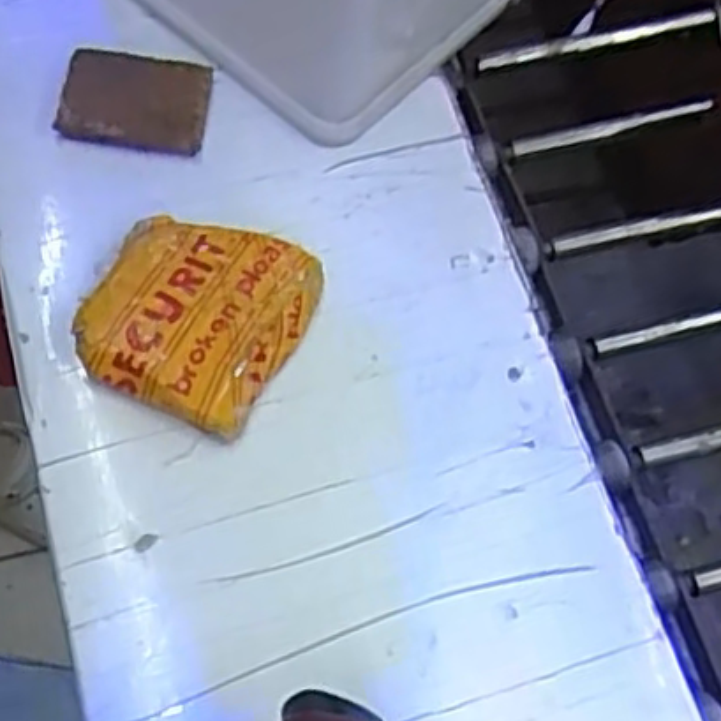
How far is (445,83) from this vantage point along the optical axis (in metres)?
0.54

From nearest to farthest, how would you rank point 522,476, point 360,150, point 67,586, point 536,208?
point 67,586 < point 522,476 < point 360,150 < point 536,208

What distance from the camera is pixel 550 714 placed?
0.42 metres

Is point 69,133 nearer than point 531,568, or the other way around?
point 531,568

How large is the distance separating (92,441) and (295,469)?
0.286ft

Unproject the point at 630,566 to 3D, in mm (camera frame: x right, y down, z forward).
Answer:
(107, 85, 449)

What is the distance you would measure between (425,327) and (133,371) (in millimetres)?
133

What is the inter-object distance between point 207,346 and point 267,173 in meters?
0.10

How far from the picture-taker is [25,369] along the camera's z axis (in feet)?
1.45

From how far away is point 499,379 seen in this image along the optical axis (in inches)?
18.69

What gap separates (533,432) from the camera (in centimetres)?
46.8

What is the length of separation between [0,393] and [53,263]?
2.736 feet

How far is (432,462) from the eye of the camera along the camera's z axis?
0.46 metres

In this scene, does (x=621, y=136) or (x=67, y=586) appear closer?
(x=67, y=586)

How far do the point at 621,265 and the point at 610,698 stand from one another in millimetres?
380

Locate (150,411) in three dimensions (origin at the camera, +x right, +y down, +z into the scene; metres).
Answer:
(-0.091, 0.022, 0.443)

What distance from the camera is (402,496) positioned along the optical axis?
0.45m

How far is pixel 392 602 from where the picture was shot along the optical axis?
0.43 m

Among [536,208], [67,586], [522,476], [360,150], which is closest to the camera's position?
[67,586]

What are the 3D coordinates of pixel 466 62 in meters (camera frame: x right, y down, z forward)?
(0.052, -0.155, 0.574)

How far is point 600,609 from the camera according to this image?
439 mm

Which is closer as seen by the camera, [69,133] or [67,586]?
[67,586]

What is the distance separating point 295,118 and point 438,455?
0.575 feet
